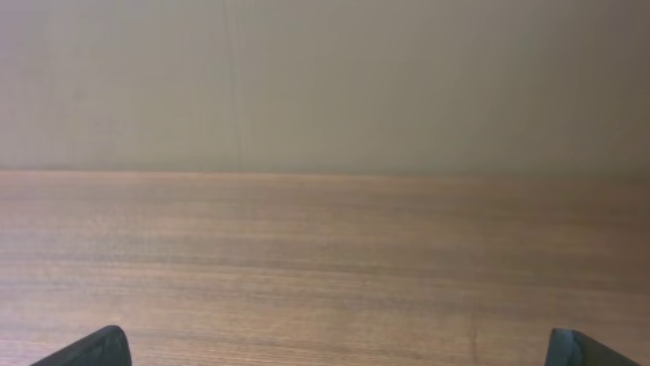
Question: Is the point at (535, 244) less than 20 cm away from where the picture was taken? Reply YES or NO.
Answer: NO.

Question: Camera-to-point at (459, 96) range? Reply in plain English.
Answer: Looking through the camera, the point at (459, 96) is about 59.5 cm away.

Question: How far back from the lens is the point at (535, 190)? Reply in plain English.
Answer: Along the camera's viewing axis, the point at (535, 190) is 57.7 cm out.

